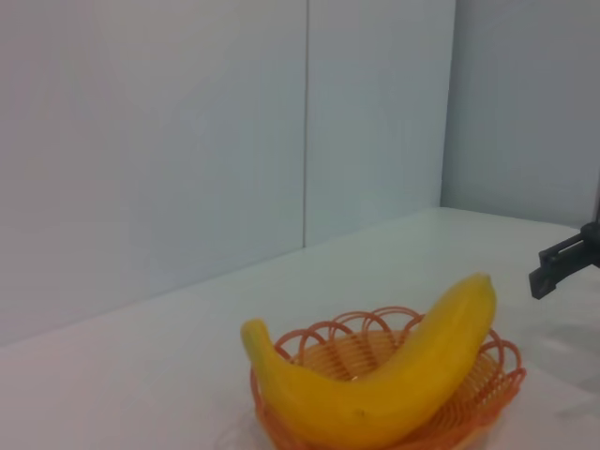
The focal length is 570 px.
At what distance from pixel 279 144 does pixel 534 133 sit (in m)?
0.43

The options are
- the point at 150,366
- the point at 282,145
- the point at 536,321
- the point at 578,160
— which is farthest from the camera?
the point at 578,160

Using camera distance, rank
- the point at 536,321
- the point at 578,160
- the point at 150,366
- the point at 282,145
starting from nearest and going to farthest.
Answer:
the point at 150,366
the point at 536,321
the point at 282,145
the point at 578,160

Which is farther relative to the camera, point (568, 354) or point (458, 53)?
point (458, 53)

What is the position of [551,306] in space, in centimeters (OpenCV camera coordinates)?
(24.5, 7.5, 54.7)

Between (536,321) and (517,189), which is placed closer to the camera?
(536,321)

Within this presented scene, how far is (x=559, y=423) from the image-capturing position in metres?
0.36

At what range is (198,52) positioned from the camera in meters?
0.53

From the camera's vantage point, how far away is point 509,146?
0.88 metres

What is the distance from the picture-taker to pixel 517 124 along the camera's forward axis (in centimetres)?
86.8

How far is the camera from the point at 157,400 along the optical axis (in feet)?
1.26

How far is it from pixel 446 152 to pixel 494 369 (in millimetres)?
649

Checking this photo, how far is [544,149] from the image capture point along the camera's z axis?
0.85 m

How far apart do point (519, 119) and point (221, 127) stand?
50.9 centimetres

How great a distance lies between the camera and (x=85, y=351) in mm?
457

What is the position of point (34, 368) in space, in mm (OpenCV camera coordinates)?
(-193, 105, 429)

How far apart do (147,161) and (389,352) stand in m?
0.28

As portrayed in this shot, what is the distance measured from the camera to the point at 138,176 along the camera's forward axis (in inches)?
20.21

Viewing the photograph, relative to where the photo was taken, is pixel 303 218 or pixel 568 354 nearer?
pixel 568 354

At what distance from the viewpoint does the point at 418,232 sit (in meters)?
0.82

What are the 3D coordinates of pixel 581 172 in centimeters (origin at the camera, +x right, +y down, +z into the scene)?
(41.6, -7.9, 83.3)

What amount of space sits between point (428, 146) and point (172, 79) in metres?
0.50

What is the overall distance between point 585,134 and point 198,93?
0.57 meters
